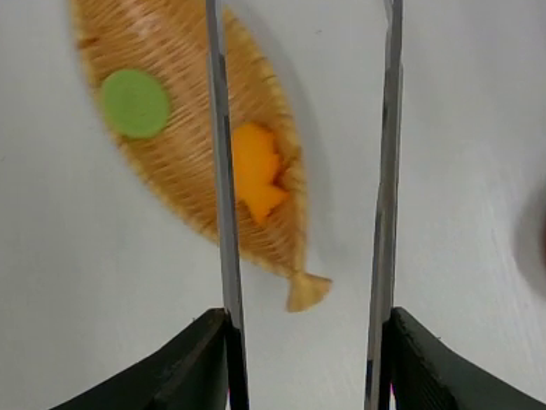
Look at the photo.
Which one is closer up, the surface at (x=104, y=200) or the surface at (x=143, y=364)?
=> surface at (x=143, y=364)
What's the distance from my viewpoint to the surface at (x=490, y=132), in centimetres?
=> 37.2
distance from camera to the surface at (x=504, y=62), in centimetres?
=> 37.4
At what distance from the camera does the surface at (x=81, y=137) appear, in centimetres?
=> 38.5
